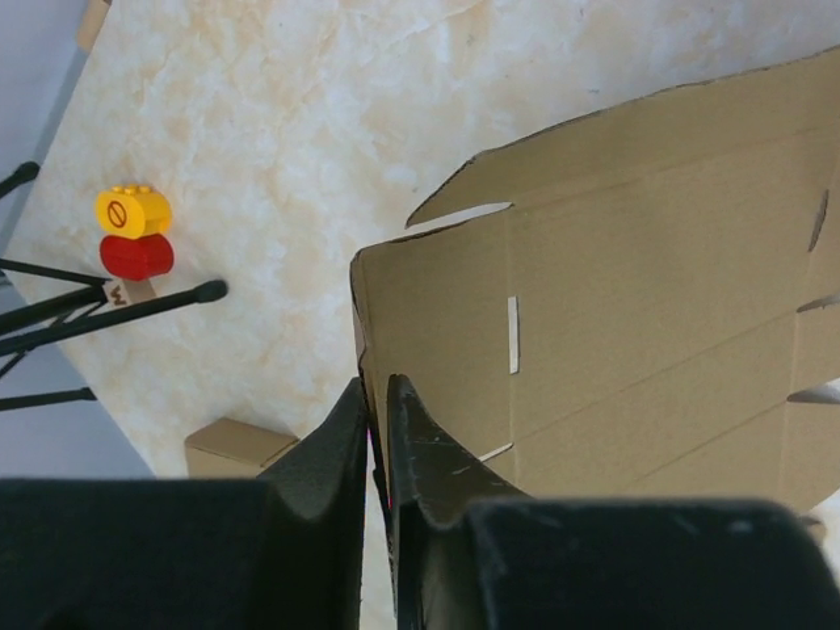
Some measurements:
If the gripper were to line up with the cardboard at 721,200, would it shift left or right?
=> Right.
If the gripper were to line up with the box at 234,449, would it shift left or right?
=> Left.
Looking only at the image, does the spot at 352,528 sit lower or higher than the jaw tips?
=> Lower.
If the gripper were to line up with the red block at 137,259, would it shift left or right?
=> Left.
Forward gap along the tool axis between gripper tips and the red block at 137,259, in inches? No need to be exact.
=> 11 inches.
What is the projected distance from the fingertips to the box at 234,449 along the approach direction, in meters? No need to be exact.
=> 0.15 meters.
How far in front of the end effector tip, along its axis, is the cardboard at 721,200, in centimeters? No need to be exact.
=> 10 centimeters.
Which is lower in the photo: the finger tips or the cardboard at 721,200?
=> The finger tips.
